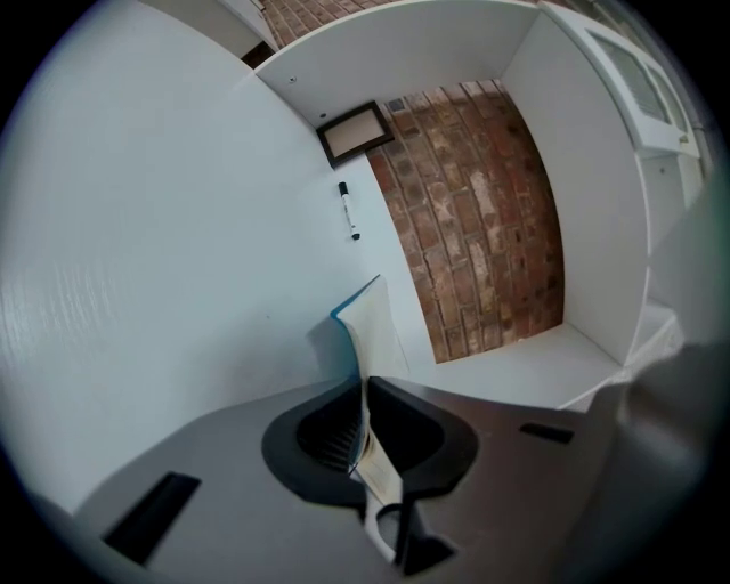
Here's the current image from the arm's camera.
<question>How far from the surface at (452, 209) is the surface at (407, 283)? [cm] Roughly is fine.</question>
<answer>23 cm.</answer>
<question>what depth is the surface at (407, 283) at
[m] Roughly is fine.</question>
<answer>0.41 m.</answer>
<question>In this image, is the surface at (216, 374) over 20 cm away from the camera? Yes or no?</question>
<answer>No.</answer>
